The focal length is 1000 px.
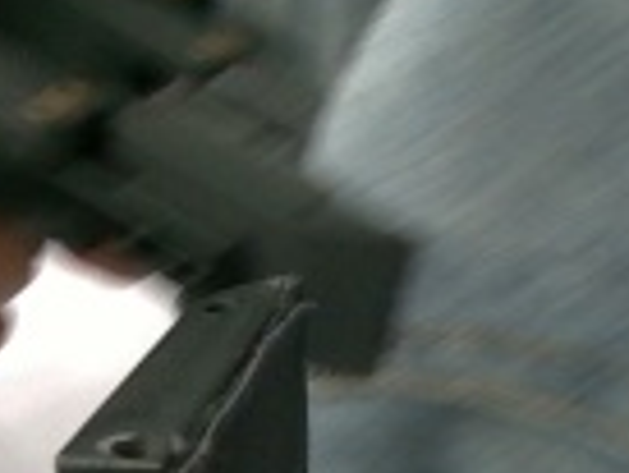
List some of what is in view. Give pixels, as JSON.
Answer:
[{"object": "denim", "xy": [626, 181]}]

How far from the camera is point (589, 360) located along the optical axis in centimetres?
14.7

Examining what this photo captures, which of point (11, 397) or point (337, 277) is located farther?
point (11, 397)

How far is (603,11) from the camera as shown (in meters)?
0.137

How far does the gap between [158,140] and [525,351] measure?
0.198 ft

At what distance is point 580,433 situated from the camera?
0.149 m

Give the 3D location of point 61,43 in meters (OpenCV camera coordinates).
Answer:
(-0.039, -0.031, 0.171)

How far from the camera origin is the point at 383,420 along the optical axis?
15.6 cm

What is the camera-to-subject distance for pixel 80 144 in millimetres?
137

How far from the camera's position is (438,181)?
5.54 inches

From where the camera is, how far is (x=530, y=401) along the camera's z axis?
149mm

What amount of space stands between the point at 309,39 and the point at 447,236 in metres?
0.048

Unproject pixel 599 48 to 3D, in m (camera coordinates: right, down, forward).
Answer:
(0.040, -0.027, 0.138)

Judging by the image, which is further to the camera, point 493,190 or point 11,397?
point 11,397

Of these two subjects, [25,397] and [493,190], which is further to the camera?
[25,397]

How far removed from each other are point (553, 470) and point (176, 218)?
0.069m

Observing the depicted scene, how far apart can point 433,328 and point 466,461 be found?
0.024 m

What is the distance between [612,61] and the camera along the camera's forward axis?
139 mm
